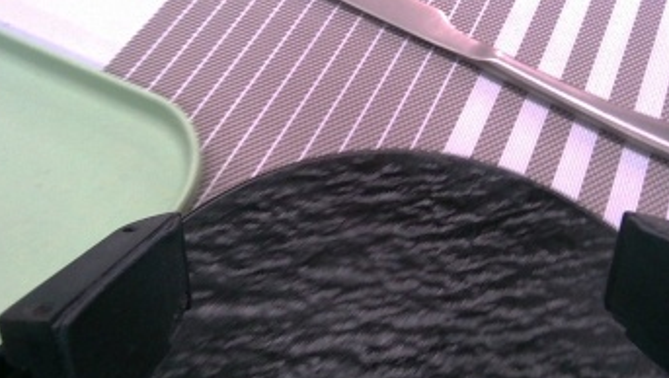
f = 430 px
The point at <78, 349> appears at a camera distance of 0.06 m.
The knife at <510, 59> appears at a camera distance of 0.19 m.
The point at <584, 141> appears at a camera distance of 0.17 m.
The point at <205, 108> appears at a camera distance of 0.19 m.
The point at <424, 10> appears at a camera distance of 0.20 m.
The point at <359, 100> appears at a camera distance of 0.19 m.
